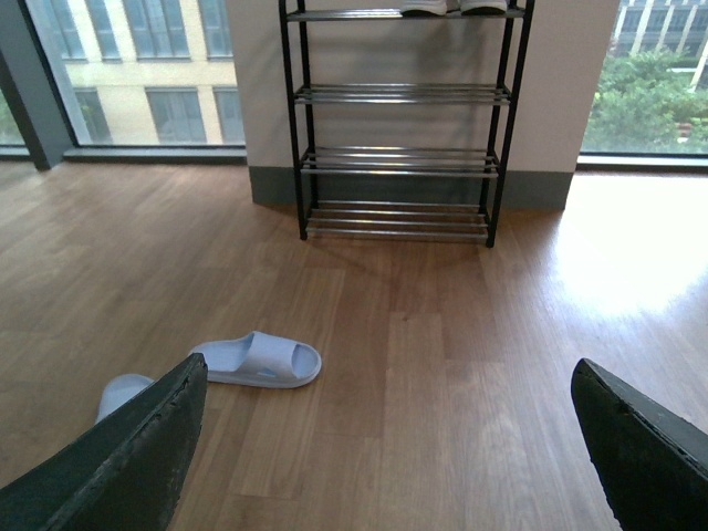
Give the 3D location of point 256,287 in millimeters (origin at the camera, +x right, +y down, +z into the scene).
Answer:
(-224, 37, 1005)

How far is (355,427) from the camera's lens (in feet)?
2.273

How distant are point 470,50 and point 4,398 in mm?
1235

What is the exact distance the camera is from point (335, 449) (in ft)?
2.166

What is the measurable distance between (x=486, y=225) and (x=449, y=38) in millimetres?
497

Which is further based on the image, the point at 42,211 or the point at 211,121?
the point at 211,121

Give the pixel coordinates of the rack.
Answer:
(398, 122)

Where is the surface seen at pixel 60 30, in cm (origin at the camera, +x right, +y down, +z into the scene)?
(-106.0, -86.8, 157.4)

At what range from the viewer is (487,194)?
1.282 metres

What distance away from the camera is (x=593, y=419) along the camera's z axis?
9.0 centimetres

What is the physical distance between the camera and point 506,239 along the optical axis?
3.910 ft

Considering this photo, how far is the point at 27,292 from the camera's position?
99.0 cm

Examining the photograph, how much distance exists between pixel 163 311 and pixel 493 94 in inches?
37.49

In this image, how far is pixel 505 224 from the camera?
1.268 meters

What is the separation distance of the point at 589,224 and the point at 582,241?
0.394ft

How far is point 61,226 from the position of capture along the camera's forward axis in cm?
126.0

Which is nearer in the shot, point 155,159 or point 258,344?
point 258,344

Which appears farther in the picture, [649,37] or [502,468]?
[649,37]
